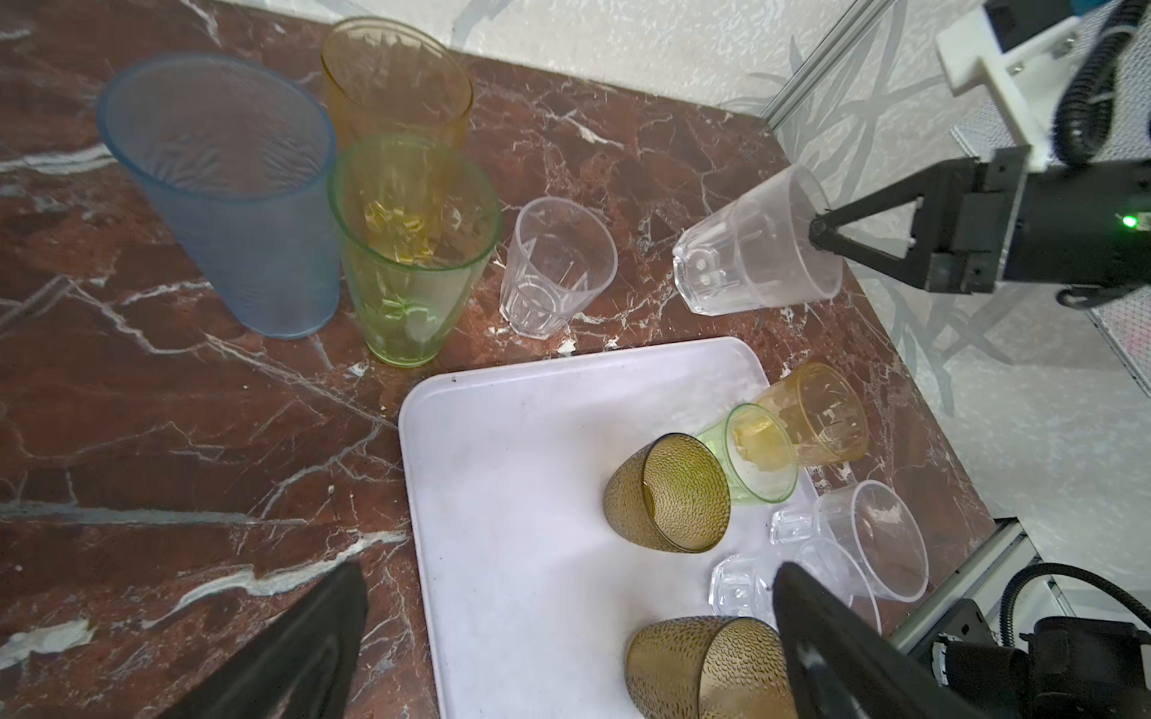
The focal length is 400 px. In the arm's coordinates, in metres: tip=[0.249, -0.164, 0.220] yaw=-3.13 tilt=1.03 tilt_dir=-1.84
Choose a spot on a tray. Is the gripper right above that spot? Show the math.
Tray: at (541, 590)
Going straight down, the gripper lands at: (438, 589)
Offset right in the picture ≈ 0.071 m
Offset up in the picture ≈ -0.001 m
Picture right, in the arm's axes = (cos(yaw), sin(yaw)) = (cos(-3.13), sin(-3.13)) = (-1.000, -0.012)
Picture up, in the arm's axes = (-sin(yaw), cos(yaw)) = (0.012, -1.000)
Move = offset right × picture right + offset up × picture up = 0.071 × (-1.000, -0.012) + (-0.001) × (0.012, -1.000) = (-0.071, 0.000) m
Goal = tip + move = (0.249, -0.164) + (-0.071, 0.000) = (0.178, -0.164) m
Length of the move = √((-0.071)² + 0.000²) = 0.071 m
Lined up (within 0.02 m)? 0.071 ≥ 0.02, so no
